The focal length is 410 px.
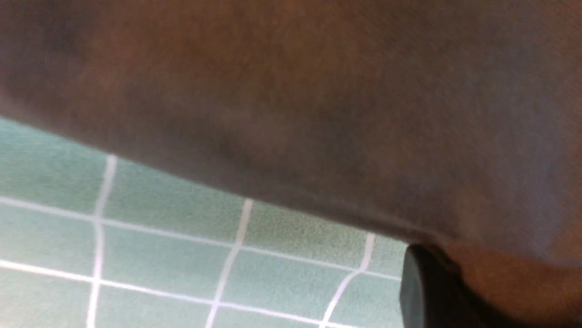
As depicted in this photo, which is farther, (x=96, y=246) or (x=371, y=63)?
(x=96, y=246)

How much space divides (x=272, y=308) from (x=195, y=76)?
0.099m

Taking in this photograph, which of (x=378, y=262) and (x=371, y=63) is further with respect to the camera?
(x=378, y=262)

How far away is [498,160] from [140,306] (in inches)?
5.39

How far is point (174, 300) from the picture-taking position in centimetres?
15.8

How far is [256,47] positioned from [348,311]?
0.369ft

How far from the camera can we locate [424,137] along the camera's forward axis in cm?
10.5

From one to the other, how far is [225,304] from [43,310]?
0.071 metres

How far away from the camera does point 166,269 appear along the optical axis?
0.477 ft

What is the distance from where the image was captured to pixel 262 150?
10.7 centimetres

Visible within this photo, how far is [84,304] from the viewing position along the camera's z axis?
161 millimetres

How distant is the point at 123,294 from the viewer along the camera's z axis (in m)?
0.157

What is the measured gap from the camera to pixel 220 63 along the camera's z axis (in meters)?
0.099

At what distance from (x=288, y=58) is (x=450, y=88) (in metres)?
0.040

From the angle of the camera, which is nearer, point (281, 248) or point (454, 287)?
point (454, 287)

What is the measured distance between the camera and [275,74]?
0.100m

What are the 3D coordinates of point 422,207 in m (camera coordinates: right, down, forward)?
(0.032, 0.009, 0.109)

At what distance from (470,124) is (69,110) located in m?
0.100

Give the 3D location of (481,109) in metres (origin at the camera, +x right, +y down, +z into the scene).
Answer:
(0.045, -0.015, 0.102)

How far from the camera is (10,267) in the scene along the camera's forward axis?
14.8cm

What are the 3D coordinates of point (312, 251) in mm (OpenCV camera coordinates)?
(5, 27, 141)
